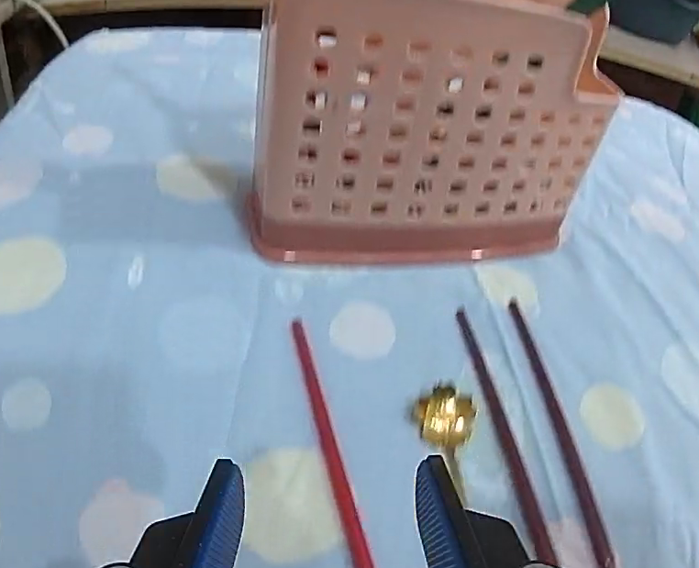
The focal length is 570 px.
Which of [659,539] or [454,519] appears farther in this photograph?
[659,539]

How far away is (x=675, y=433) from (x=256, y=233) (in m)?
0.239

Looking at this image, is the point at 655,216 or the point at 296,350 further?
the point at 655,216

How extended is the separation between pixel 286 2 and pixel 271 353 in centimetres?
14.7

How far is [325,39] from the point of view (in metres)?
0.208

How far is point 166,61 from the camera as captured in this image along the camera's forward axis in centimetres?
43.7

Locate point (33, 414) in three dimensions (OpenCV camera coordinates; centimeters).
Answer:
(-13.0, 5.2, 20.2)

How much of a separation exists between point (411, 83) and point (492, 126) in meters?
0.047

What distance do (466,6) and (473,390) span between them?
16.4 cm

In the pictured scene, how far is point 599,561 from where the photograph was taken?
19.2 centimetres

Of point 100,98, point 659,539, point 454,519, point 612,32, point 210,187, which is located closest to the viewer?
point 454,519

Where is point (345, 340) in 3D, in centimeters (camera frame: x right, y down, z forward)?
(-0.2, 2.6, 25.5)

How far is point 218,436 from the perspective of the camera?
21.1 cm

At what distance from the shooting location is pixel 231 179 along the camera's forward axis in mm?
323

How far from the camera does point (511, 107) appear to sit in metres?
0.244

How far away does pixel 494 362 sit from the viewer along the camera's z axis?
259 mm

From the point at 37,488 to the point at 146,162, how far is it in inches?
8.24

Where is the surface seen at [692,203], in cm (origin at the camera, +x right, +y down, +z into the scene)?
(29.3, -7.3, 41.6)

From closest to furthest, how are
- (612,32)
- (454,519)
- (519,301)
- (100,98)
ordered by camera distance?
(454,519)
(519,301)
(100,98)
(612,32)

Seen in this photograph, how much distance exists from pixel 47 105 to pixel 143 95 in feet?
0.248

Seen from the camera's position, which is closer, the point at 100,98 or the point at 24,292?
the point at 24,292

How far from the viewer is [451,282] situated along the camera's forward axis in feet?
0.961

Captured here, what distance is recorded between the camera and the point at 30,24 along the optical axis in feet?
2.069
